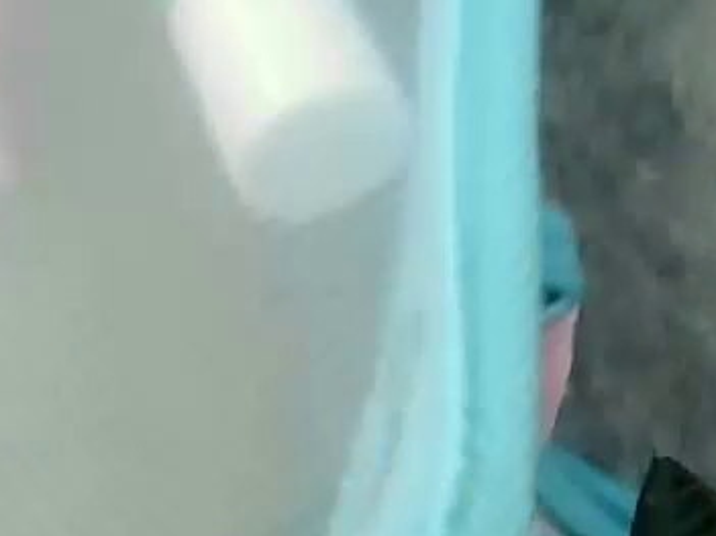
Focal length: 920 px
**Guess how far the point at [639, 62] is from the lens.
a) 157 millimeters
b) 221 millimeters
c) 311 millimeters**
a

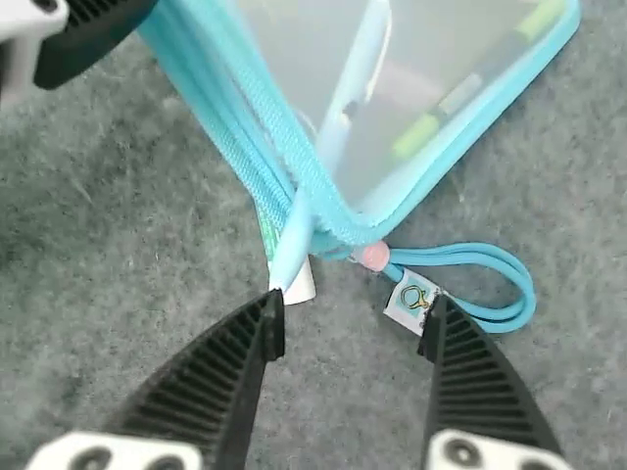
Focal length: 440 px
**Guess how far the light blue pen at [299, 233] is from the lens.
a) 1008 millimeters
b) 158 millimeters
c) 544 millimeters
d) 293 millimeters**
b

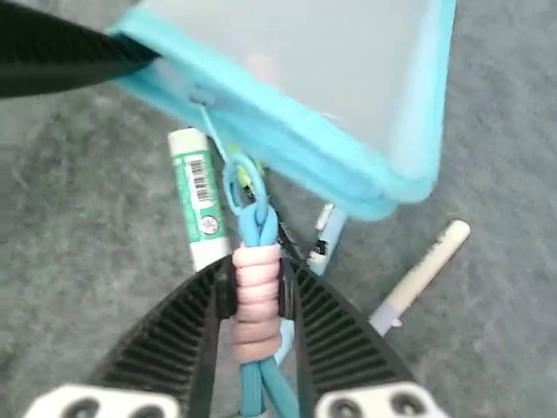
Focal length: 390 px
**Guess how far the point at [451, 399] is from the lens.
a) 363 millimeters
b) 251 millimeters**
b

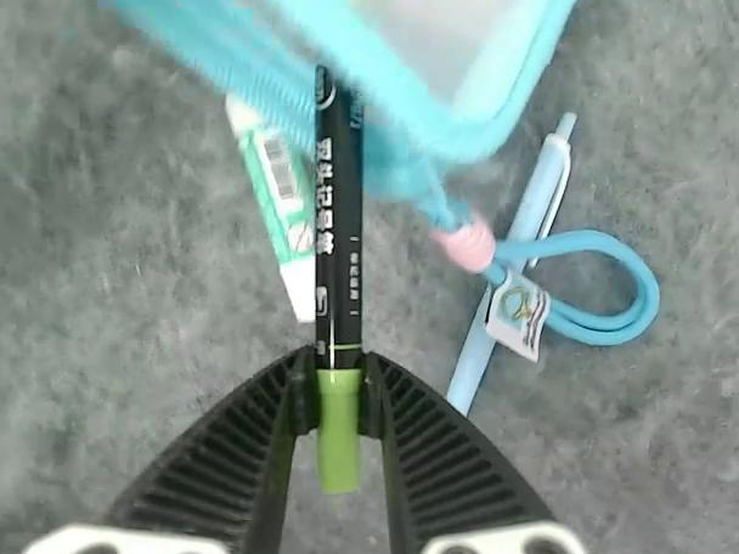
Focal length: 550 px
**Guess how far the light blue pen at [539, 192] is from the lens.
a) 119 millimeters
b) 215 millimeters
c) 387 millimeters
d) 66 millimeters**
b

